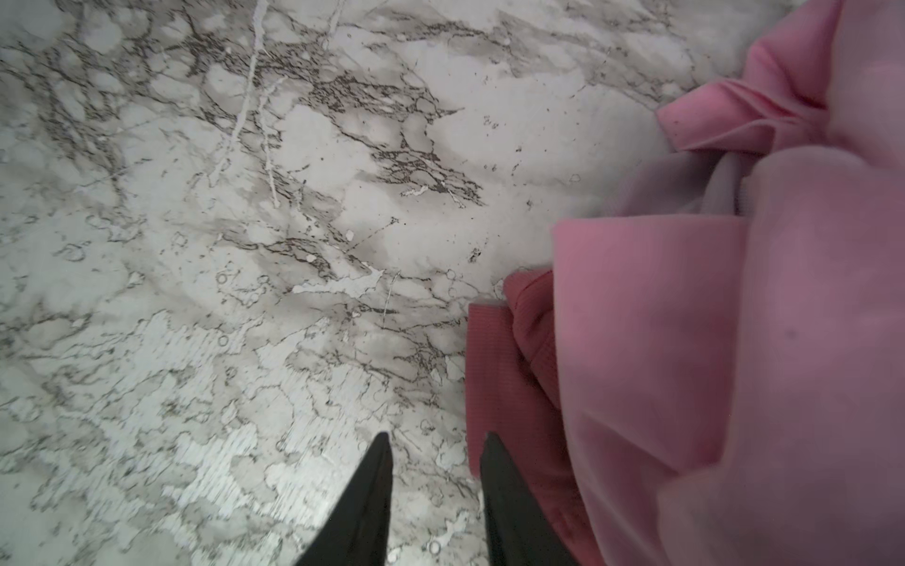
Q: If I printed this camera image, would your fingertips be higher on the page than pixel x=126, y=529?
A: Yes.
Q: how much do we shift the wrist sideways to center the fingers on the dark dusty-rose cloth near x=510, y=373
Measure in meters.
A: Roughly 0.034 meters right for the dark dusty-rose cloth near x=510, y=373.
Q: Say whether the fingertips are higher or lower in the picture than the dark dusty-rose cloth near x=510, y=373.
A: The fingertips are lower in the picture.
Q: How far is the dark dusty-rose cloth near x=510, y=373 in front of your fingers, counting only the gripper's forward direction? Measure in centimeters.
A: About 4.9 centimeters, forward only.
